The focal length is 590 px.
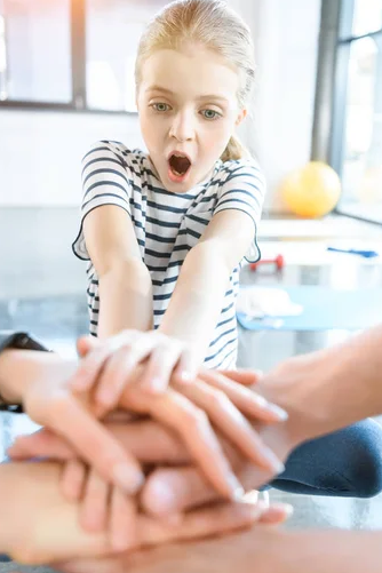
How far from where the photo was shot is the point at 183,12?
1086 millimetres

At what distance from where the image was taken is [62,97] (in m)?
5.68

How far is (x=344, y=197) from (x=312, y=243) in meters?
1.80

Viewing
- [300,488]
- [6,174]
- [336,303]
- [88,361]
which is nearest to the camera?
[88,361]

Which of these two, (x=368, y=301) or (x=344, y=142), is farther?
(x=344, y=142)

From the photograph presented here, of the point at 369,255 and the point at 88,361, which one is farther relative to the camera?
the point at 369,255

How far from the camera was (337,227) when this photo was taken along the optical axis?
4.88m

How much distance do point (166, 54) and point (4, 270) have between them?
2.33 m

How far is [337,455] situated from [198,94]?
0.65m

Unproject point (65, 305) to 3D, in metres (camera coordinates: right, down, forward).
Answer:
(-0.53, 0.08, 2.54)

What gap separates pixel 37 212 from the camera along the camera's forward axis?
17.8 feet

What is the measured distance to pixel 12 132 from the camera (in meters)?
5.44

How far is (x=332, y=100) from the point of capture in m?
5.60

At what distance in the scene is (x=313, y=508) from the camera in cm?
123

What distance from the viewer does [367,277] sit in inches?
123

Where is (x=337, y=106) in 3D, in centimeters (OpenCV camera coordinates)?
(141, -172, 562)

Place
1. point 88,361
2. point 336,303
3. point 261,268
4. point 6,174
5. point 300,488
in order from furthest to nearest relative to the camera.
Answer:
point 6,174 > point 261,268 > point 336,303 > point 300,488 > point 88,361

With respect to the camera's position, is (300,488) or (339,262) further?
(339,262)

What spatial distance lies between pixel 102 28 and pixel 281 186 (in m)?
2.32

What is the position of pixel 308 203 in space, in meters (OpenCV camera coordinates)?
(1.04, -0.74, 5.23)

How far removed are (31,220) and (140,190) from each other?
4.04m

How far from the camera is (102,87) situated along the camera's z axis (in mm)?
5720

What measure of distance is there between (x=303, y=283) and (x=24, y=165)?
11.6 ft
